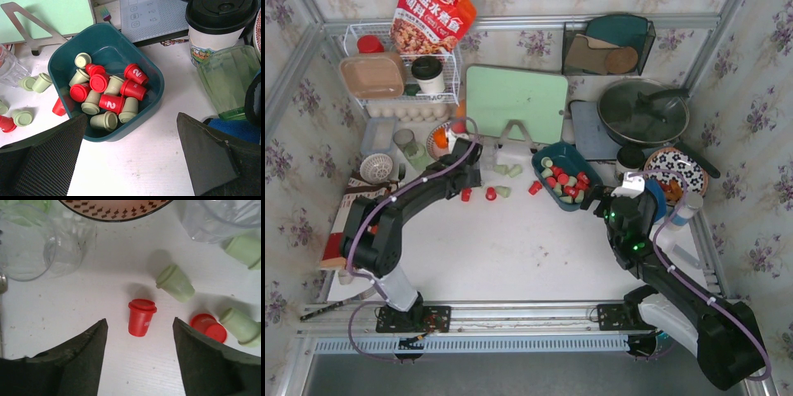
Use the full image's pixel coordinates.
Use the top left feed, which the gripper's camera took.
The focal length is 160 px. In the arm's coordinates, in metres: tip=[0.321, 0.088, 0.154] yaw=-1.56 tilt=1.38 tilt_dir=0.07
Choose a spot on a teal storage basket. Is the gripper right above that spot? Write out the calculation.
Teal storage basket: pixel (116, 53)
Spot straight below the gripper: (152, 148)
Offset right in the image ~ -0.069 m
Offset up in the image ~ 0.218 m
Image right, in the arm's axes = (cos(yaw), sin(yaw)) = (cos(-1.56), sin(-1.56)) = (0.011, -1.000)
Image up, in the arm's axes = (-sin(yaw), cos(yaw)) = (1.000, 0.011)
Move = offset right * image right + offset up * image up = -0.069 * (0.011, -1.000) + 0.218 * (1.000, 0.011) = (0.217, 0.071) m
New position = tip + move = (0.321, 0.088) + (0.217, 0.071) = (0.538, 0.159) m
Length of the move = sqrt(0.217**2 + 0.071**2) = 0.228 m
Lined up (within 0.02 m)? 0.228 >= 0.02, so no
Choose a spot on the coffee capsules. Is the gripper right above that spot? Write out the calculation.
Coffee capsules: pixel (110, 102)
Spot straight below the gripper: (152, 148)
Offset right in the image ~ -0.064 m
Offset up in the image ~ 0.075 m
Image right, in the arm's axes = (cos(yaw), sin(yaw)) = (cos(-1.56), sin(-1.56)) = (0.011, -1.000)
Image up, in the arm's axes = (-sin(yaw), cos(yaw)) = (1.000, 0.011)
Move = offset right * image right + offset up * image up = -0.064 * (0.011, -1.000) + 0.075 * (1.000, 0.011) = (0.074, 0.065) m
New position = tip + move = (0.321, 0.088) + (0.074, 0.065) = (0.395, 0.153) m
Length of the move = sqrt(0.074**2 + 0.065**2) = 0.098 m
Lined up (within 0.02 m)? 0.098 >= 0.02, so no
